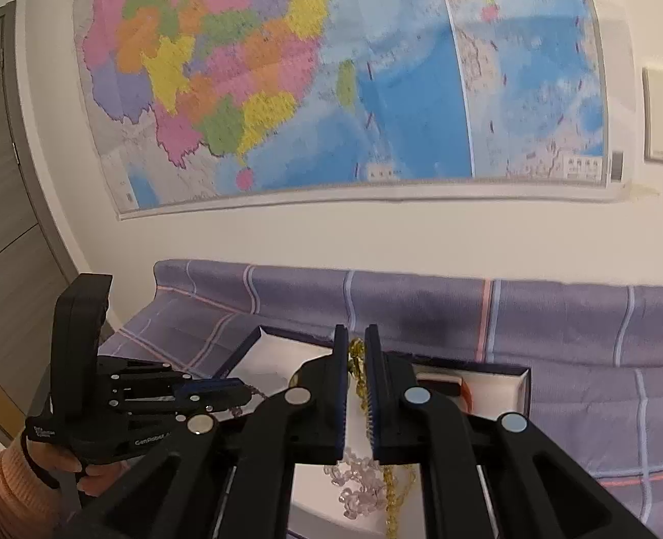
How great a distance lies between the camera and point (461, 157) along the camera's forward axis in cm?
25.7

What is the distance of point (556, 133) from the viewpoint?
0.20 m

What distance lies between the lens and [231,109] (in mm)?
339

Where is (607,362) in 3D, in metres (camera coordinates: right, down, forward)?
(0.285, 0.103, 0.223)

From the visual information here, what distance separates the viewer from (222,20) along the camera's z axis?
0.27m

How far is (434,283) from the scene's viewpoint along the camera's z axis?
0.34m

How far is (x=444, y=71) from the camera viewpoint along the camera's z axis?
218mm

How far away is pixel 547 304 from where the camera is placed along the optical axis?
0.881 feet

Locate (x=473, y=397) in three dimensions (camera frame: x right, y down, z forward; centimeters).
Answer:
(12.5, 11.6, 24.5)

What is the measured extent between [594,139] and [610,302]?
0.553 ft

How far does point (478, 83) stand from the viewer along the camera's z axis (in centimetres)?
21.0

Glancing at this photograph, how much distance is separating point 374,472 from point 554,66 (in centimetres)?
36.7

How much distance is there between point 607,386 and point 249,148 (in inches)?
18.61

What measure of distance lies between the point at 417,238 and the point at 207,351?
307 millimetres

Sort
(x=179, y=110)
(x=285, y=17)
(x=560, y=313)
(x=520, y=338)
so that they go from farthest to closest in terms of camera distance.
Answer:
(x=179, y=110), (x=520, y=338), (x=560, y=313), (x=285, y=17)

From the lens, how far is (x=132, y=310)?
105.7cm

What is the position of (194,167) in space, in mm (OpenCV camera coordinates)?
(-211, -152, 429)

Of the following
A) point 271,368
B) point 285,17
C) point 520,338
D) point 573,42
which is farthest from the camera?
point 271,368

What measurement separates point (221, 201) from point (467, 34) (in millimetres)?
385

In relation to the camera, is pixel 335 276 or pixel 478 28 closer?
pixel 478 28

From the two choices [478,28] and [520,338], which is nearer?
[478,28]

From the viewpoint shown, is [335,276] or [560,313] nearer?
[560,313]

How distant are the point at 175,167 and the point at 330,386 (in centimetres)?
49.2
